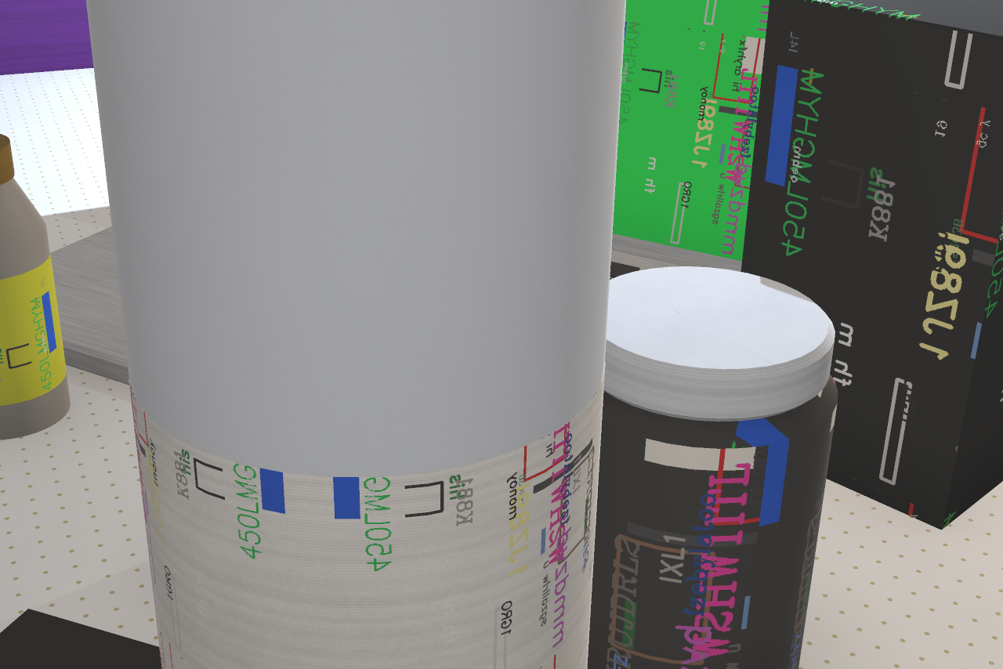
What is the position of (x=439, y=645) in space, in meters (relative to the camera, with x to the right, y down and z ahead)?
(-0.011, 0.053, 0.232)

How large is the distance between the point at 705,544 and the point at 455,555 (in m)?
0.143

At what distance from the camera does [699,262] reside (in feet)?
2.161

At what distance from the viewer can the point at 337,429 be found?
210 millimetres

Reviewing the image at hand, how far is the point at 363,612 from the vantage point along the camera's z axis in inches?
8.89

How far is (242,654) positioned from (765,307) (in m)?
0.189

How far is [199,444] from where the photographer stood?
0.220m

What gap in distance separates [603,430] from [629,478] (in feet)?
0.046

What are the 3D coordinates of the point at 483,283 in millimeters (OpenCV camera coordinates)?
(-3, -8, 206)

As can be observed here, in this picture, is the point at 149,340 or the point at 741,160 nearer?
the point at 149,340

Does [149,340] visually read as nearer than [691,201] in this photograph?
Yes

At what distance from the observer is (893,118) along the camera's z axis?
17.49 inches

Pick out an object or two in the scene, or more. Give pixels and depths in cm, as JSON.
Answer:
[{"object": "jar", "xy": [709, 471], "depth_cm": 34.3}]

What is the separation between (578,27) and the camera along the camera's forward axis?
0.200 meters

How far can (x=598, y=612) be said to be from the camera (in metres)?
0.376

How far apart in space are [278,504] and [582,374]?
0.183 feet

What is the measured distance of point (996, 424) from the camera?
0.484m

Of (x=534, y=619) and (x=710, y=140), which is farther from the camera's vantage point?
(x=710, y=140)
